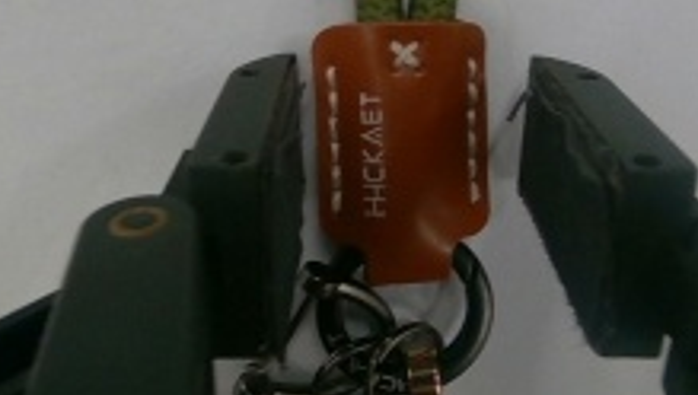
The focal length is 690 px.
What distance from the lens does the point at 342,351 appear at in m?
0.099

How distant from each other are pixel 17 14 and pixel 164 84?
0.076ft

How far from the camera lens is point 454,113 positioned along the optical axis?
89 millimetres

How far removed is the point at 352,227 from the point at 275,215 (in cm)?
1.6

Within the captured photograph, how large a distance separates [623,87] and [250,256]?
72 mm

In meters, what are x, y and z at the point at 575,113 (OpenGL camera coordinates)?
(0.028, 0.010, -0.084)

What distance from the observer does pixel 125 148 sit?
0.107 meters

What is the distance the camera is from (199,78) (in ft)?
0.346

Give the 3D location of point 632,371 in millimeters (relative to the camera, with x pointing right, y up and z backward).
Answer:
(51, -31, -125)

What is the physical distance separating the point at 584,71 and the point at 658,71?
2.8 centimetres

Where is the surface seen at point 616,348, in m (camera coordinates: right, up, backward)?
(0.029, -0.016, -0.076)

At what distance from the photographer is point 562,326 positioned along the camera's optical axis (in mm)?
121

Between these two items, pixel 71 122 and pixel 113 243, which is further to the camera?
pixel 71 122

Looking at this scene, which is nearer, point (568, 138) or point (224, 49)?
point (568, 138)

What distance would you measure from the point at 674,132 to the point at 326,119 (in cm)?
6.3

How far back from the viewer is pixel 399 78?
88mm

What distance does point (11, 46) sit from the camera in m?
0.102

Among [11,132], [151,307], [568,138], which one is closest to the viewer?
[151,307]

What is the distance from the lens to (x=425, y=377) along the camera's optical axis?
9.9cm

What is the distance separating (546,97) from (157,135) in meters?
0.058

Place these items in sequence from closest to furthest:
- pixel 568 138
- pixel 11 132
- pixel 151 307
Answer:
pixel 151 307 → pixel 568 138 → pixel 11 132

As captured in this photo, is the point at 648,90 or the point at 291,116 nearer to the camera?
the point at 291,116

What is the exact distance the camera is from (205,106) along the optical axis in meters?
0.107
